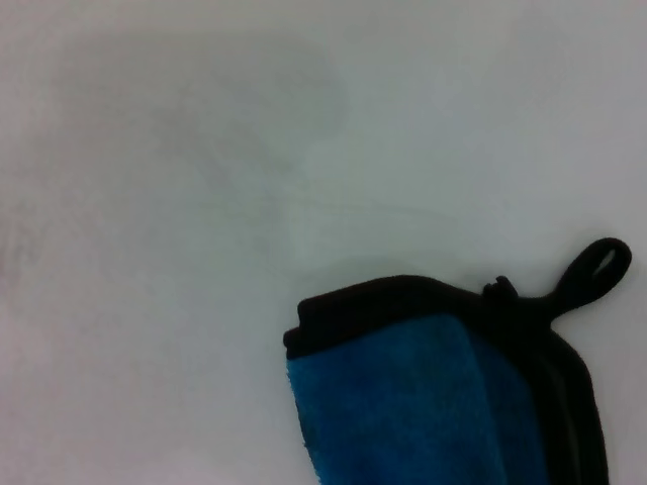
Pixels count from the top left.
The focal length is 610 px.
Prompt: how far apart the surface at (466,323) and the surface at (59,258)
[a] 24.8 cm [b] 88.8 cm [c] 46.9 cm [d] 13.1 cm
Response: [d]

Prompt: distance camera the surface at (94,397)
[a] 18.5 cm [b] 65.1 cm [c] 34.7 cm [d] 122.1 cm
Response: [a]

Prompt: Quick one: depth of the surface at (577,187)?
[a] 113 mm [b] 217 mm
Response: [b]

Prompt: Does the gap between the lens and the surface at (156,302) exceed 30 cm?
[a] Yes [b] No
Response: [b]

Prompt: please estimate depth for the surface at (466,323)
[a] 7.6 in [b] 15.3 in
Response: [a]

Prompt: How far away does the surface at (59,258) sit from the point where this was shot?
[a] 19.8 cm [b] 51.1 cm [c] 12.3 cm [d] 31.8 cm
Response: [a]

